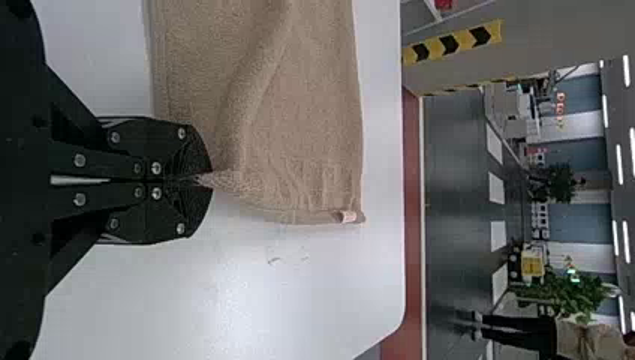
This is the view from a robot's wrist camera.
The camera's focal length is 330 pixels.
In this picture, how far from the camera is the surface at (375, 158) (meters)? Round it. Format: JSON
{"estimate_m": 0.50}
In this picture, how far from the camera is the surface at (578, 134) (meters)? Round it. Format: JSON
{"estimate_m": 12.07}
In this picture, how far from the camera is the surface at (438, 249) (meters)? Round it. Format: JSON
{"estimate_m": 3.38}
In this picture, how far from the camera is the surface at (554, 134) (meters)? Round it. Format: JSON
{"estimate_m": 12.32}
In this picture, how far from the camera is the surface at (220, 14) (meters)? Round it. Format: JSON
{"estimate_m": 0.28}
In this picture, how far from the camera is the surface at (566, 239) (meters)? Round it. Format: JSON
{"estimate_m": 12.46}
